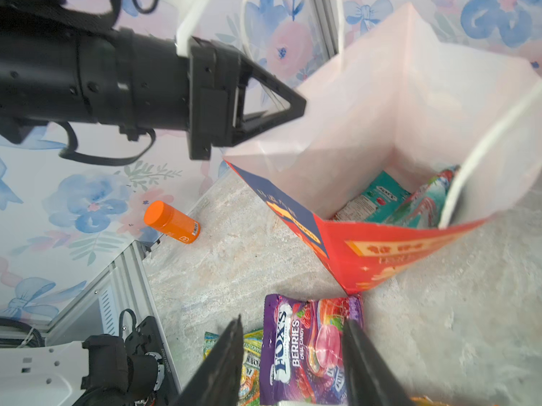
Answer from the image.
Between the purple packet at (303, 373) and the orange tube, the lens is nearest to the purple packet.
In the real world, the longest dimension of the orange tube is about 0.115 m.
